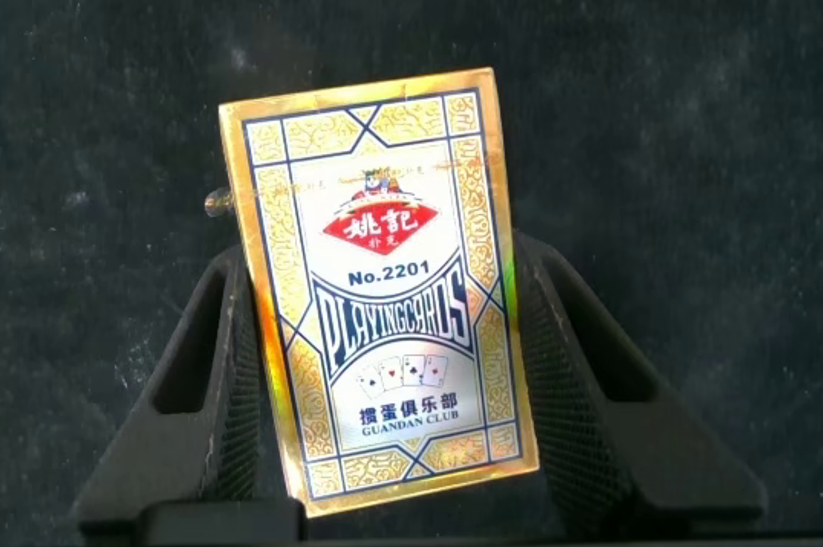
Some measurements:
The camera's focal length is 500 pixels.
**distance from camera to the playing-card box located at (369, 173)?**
The playing-card box located at (369, 173) sits about 10.9 centimeters away.

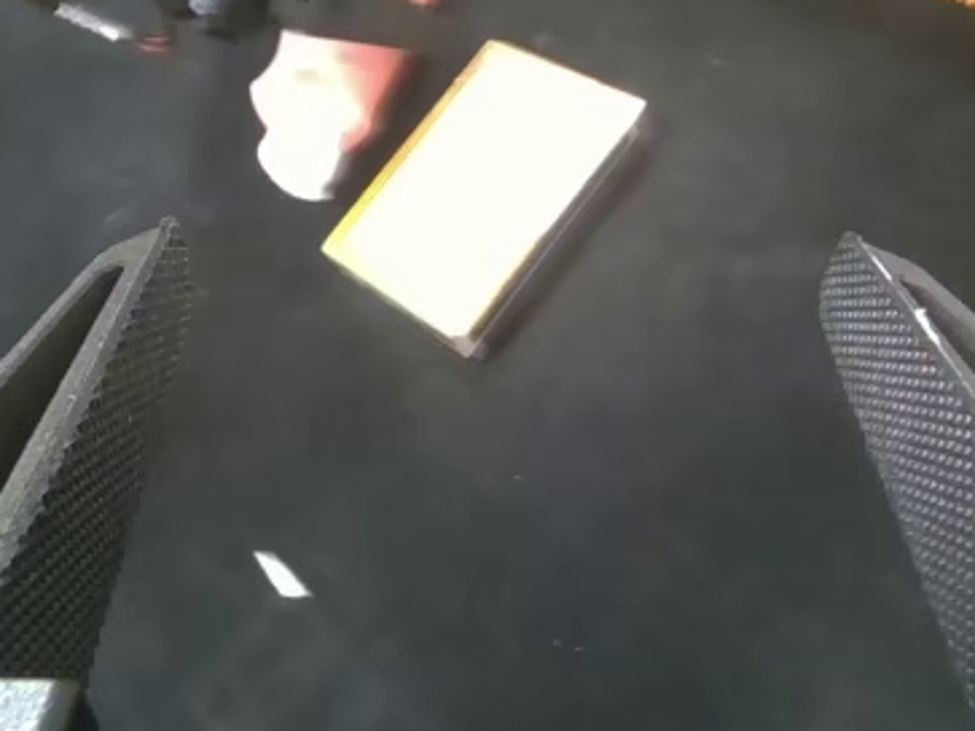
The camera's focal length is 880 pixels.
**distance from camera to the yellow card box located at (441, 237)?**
The yellow card box located at (441, 237) sits about 28.1 centimeters away.

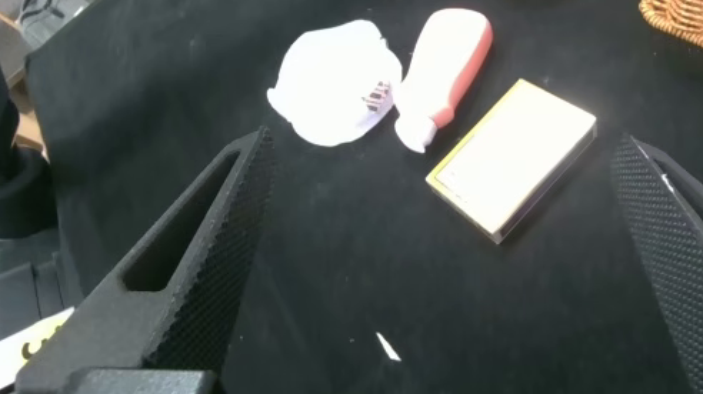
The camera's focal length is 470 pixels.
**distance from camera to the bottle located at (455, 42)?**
The bottle located at (455, 42) sits about 33.8 centimeters away.

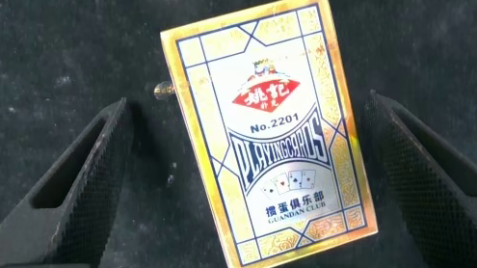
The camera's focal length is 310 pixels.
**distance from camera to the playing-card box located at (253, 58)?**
The playing-card box located at (253, 58) sits about 11.5 centimeters away.

